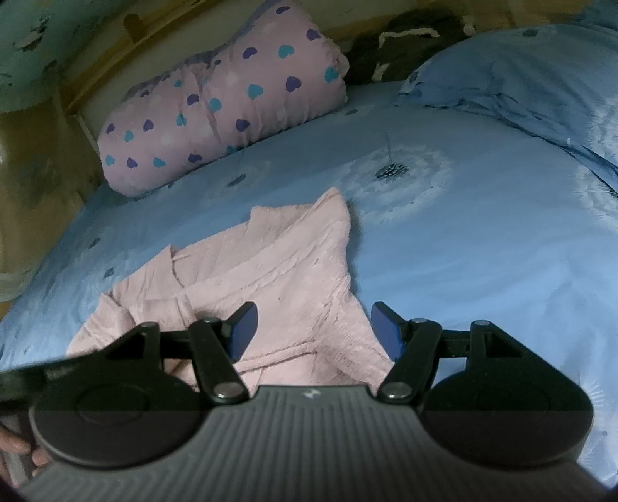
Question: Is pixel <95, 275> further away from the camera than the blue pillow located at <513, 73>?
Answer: yes

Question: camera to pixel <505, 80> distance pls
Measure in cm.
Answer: 35.8 cm

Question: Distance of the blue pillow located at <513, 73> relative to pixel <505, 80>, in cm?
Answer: 2.4 cm

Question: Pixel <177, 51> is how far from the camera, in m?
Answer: 1.033 m

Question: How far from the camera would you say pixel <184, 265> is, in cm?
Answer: 39.2 cm

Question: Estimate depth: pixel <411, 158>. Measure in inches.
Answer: 15.0 in

